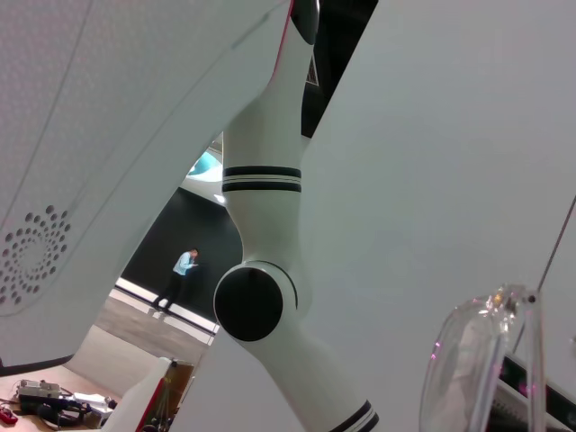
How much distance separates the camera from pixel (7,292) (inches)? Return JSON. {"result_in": 7.6}
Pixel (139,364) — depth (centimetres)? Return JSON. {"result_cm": 345.7}
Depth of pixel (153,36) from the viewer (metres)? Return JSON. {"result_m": 0.206}
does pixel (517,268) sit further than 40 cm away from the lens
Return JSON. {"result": true}
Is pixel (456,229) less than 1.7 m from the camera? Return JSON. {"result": true}
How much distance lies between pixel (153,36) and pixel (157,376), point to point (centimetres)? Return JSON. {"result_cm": 190.0}
